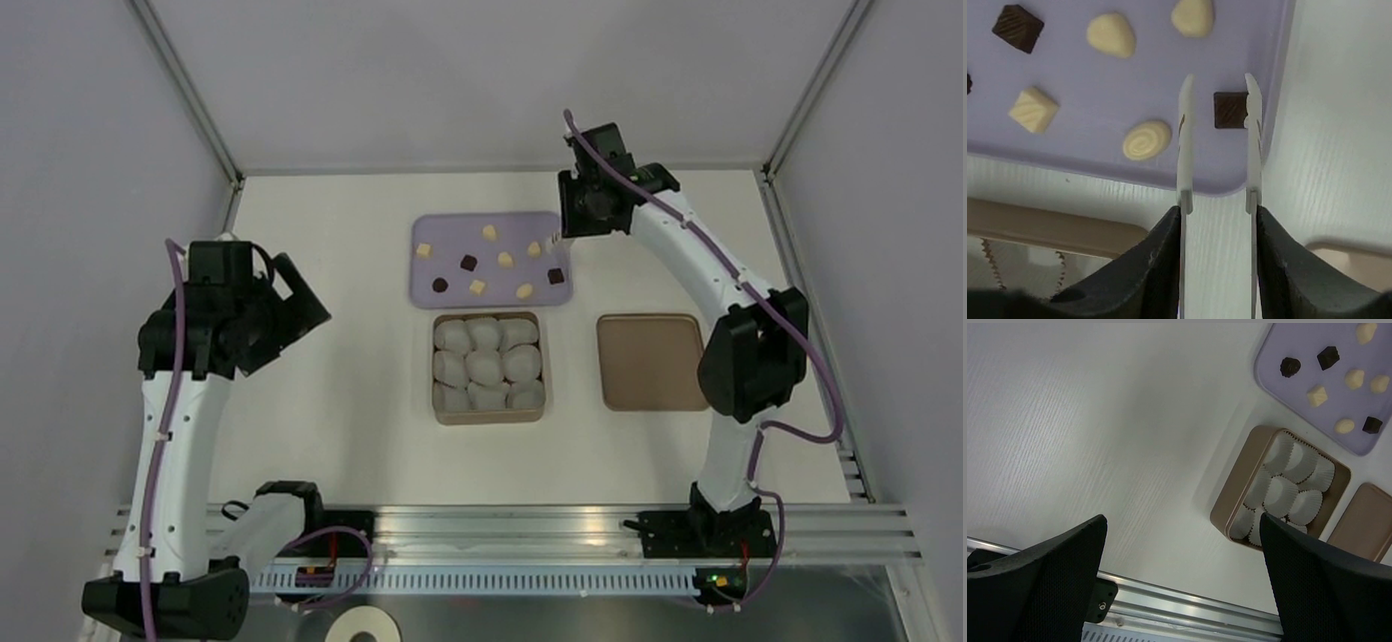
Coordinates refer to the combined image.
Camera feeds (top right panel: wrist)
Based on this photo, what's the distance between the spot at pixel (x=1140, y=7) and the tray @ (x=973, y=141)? ~17.4 cm
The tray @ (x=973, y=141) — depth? ~34.8 cm
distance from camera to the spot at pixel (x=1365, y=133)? ~28.6 cm
